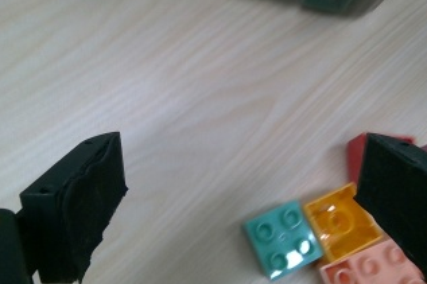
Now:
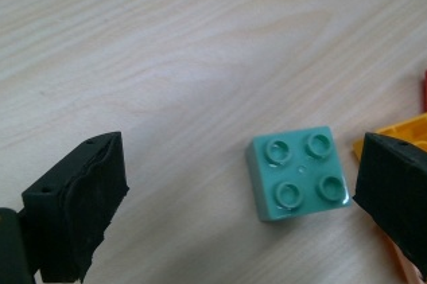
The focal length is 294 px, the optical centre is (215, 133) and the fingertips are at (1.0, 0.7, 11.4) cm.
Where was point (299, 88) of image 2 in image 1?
[256, 165]
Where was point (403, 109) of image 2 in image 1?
[334, 173]
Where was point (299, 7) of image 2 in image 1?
[249, 96]
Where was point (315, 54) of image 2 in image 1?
[265, 135]
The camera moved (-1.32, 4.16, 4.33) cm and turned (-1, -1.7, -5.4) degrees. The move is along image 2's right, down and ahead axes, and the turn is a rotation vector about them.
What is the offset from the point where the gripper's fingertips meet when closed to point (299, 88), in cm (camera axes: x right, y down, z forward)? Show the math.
Match in image 1: (256, 165)
Lens distortion: small
Without the rotation = (256, 165) rotated by (1, 1.7, 5.4) degrees = (262, 164)
Disparity in y = 164 - 88 = 76 px
Pixels from centre = 164 - 133 = 31 px
Depth = (focal length * move down - pixels from centre * move ahead) / disparity = (294 * 4.16 - 31 * 4.33) / 76 = (1223.04 - 134.23) / 76 = 1088.81 / 76 = 14.3 cm
Right of the camera = (x - centre x) * depth / focal length = (299 - 215) * 14.3 / 294 = 4.1 cm
Down from the camera = (y - centre y) * depth / focal length = (88 - 133) * 14.3 / 294 = -2.2 cm
Offset = (right, down, depth) - fingertips = (4.1, -2.2, 14.3) - (1.0, 0.7, 11.4) = (3.1, -2.9, 2.9) cm
Would closing now pinch that exact spot? no
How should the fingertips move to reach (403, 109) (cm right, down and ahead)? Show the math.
Match in image 1: (334, 173)
Lens distortion: small
Without the rotation = (334, 173) rotated by (1, 1.7, 5.4) degrees = (340, 180)
Disparity in y = 180 - 109 = 71 px
Pixels from centre = 180 - 133 = 47 px
Depth = (focal length * move down - pixels from centre * move ahead) / disparity = (294 * 4.16 - 47 * 4.33) / 71 = (1223.04 - 203.51) / 71 = 1019.53 / 71 = 14.4 cm
Right of the camera = (x - centre x) * depth / focal length = (403 - 215) * 14.4 / 294 = 9.2 cm
Down from the camera = (y - centre y) * depth / focal length = (109 - 133) * 14.4 / 294 = -1.2 cm
Offset = (right, down, depth) - fingertips = (9.2, -1.2, 14.4) - (1.0, 0.7, 11.4) = (8.2, -1.9, 3.0) cm
Would closing now pinch that exact spot? no
